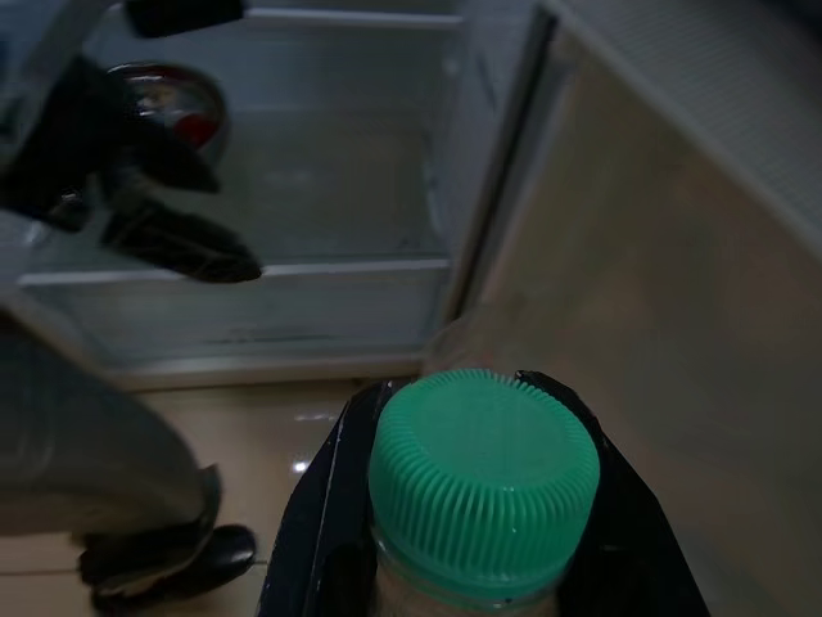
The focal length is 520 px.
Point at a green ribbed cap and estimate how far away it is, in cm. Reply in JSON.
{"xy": [483, 476], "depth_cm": 6.2}
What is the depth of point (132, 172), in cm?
22.0
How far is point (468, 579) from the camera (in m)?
0.063
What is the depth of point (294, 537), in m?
0.066
